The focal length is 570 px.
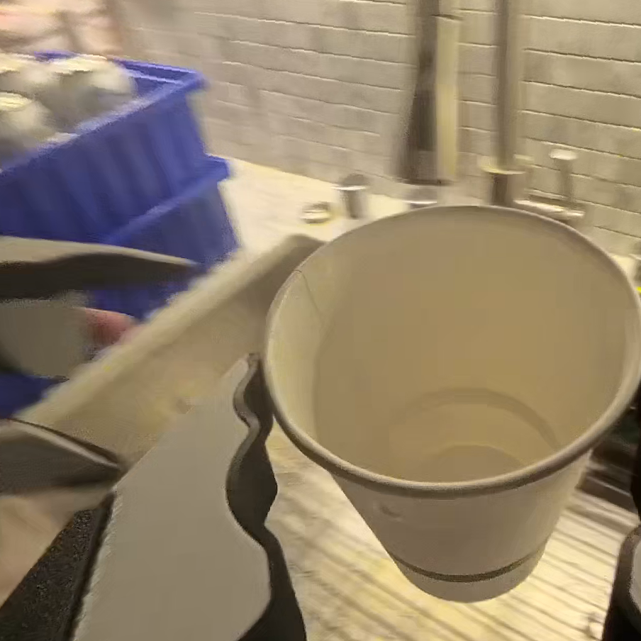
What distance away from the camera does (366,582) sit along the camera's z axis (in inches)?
22.16

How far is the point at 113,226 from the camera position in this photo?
0.640m

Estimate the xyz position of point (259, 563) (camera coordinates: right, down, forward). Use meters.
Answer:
(-0.007, 0.033, 0.077)

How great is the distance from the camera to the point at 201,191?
69.2 centimetres

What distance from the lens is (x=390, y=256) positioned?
0.532 ft

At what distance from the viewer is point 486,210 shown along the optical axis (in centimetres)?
15.4

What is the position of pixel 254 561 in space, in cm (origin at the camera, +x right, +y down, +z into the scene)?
(-0.8, 3.3, 7.7)

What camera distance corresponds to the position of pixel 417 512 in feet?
0.374

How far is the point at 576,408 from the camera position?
0.145 m

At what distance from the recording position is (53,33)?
886 millimetres

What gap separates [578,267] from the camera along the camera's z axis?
0.139 m

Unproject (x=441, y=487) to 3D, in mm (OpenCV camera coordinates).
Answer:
(23, 31, 101)

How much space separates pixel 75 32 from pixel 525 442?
2.986ft
